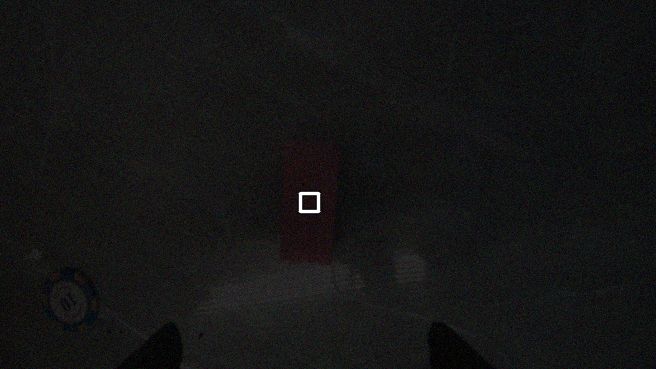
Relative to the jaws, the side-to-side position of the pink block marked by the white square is 4 mm to the right.
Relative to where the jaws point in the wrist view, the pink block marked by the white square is 18 mm up.
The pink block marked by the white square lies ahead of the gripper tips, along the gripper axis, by 58 mm.
